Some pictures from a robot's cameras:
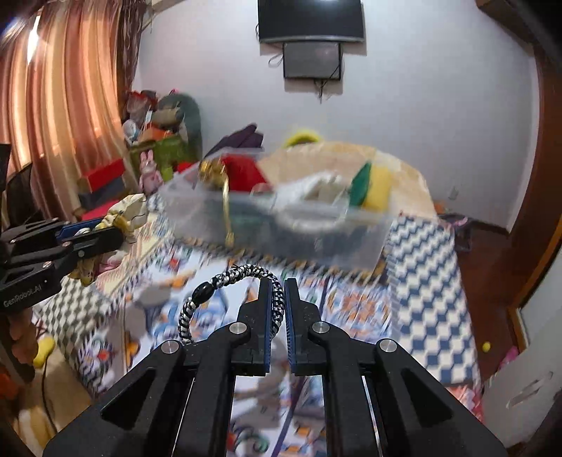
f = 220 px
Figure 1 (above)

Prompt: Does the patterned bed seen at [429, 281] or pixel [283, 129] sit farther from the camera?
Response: pixel [283, 129]

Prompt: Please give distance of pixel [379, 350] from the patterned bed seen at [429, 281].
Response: about 18.2 centimetres

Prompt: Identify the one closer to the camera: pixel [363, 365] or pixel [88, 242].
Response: pixel [363, 365]

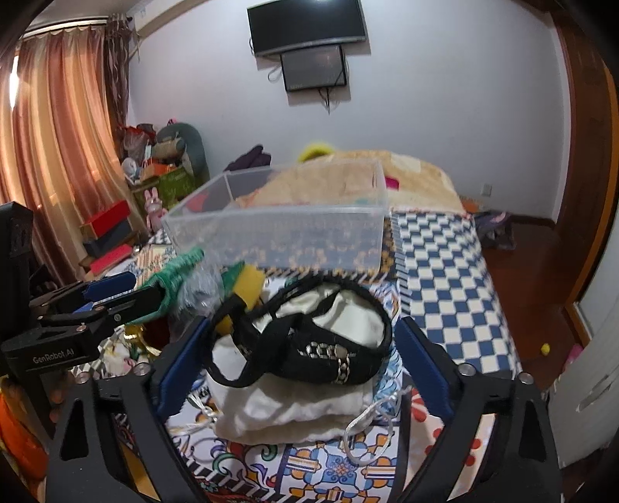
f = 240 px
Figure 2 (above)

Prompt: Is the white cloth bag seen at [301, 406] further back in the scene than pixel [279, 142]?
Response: no

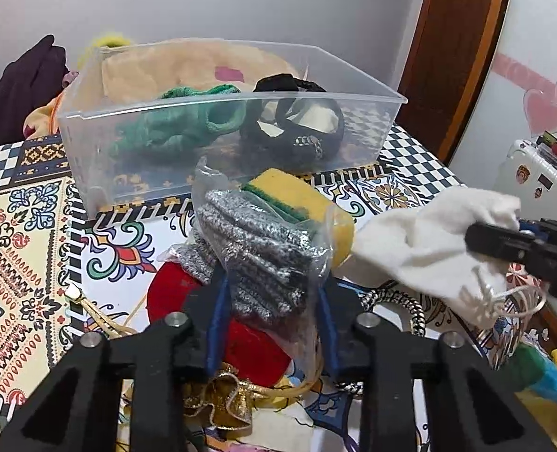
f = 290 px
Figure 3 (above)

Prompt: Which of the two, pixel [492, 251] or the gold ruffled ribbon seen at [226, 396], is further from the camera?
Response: pixel [492, 251]

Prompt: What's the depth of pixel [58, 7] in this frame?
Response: about 76.8 centimetres

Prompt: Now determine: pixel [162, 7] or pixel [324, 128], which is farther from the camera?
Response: pixel [162, 7]

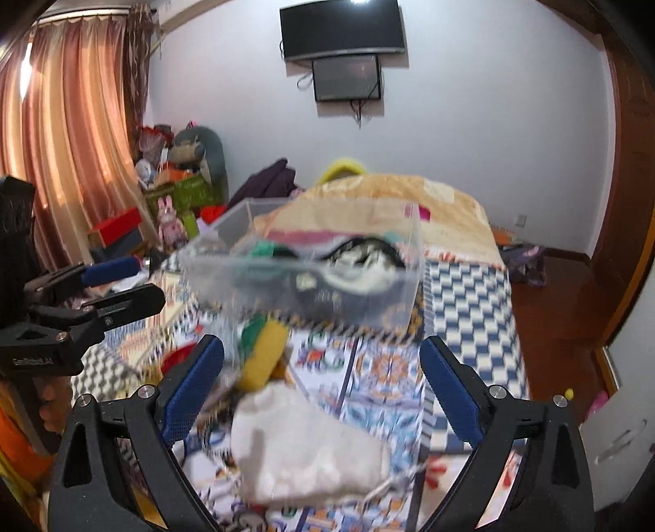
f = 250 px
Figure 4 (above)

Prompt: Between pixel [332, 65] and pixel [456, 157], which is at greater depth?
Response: pixel [456, 157]

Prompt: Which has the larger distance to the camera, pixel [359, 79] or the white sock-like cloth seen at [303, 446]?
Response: pixel [359, 79]

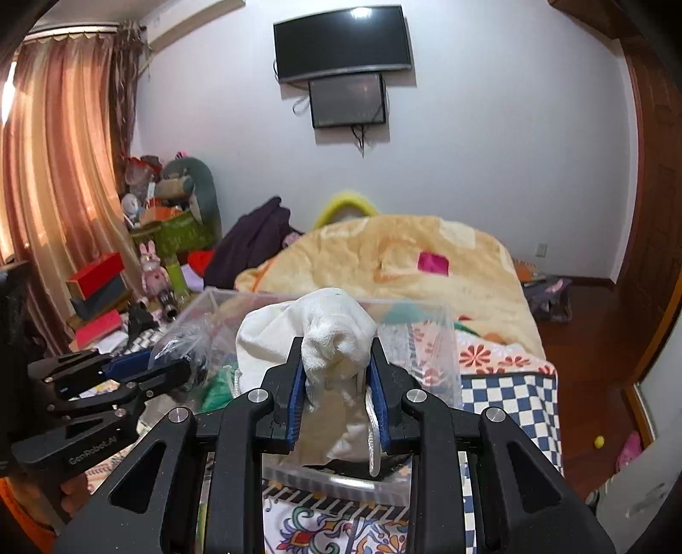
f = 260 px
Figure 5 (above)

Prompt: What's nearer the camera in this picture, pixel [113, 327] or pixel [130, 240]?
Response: pixel [113, 327]

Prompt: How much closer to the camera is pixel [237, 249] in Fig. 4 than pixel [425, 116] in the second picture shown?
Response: 85.2 centimetres

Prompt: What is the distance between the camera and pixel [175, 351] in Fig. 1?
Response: about 6.3 centimetres

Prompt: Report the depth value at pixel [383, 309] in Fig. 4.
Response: about 21.9 centimetres

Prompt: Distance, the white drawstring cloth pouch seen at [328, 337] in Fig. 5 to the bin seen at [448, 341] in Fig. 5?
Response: about 12.8 centimetres

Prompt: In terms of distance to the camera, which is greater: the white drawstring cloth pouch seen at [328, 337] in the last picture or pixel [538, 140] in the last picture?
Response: pixel [538, 140] in the last picture

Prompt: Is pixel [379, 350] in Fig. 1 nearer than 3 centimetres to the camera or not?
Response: no

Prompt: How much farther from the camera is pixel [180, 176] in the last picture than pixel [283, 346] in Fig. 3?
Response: 133.6 centimetres

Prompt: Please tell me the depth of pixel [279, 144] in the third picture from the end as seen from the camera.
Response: about 19.5 centimetres

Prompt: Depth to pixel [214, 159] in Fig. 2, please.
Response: about 171.8 centimetres

